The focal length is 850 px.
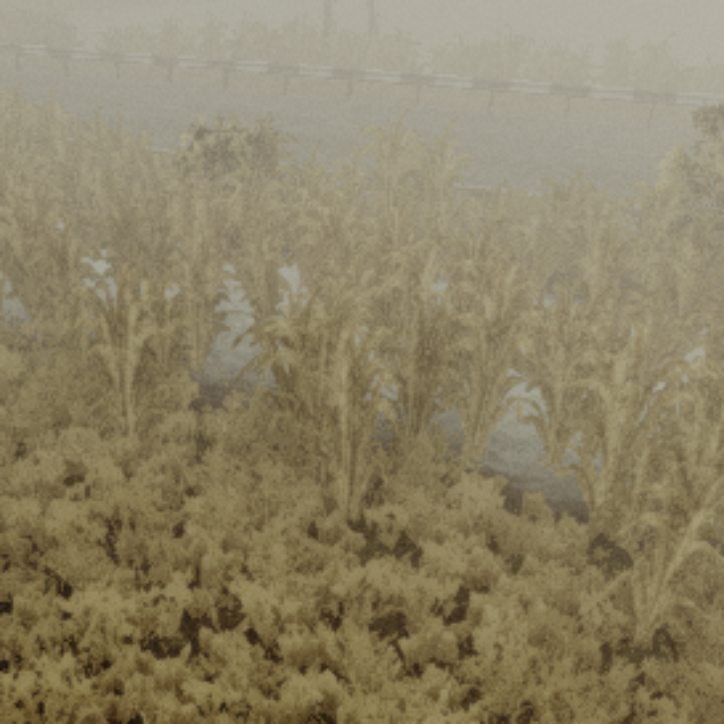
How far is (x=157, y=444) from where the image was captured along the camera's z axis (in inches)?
335

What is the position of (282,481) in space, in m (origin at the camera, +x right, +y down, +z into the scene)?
(-0.77, 1.14, 7.82)

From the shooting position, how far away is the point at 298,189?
12735mm

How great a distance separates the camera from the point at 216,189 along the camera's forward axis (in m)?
13.5

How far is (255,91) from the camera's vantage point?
26.5 m

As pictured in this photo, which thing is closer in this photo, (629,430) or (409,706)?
(409,706)

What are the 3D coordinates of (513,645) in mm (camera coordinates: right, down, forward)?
(1097, 2126, 6259)

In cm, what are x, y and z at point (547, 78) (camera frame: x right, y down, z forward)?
(510, -792, 2664)

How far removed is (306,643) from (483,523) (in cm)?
231

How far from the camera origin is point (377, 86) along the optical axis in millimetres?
26756

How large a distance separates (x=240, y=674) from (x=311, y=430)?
2816 millimetres

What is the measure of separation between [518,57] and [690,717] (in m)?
22.1

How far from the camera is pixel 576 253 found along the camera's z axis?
13540 millimetres

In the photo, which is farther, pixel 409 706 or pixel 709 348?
pixel 709 348

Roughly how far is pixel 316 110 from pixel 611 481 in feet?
57.8

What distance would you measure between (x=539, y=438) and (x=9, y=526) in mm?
5795

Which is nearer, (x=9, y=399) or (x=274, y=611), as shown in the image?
(x=274, y=611)

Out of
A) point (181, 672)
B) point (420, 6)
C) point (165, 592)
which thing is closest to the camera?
point (181, 672)

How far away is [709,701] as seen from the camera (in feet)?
19.4

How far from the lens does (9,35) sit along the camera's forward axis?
98.7 ft

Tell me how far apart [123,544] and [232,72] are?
2377 centimetres

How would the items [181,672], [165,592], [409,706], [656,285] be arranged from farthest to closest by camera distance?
[656,285] > [165,592] > [181,672] > [409,706]

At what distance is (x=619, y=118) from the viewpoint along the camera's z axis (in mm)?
24876
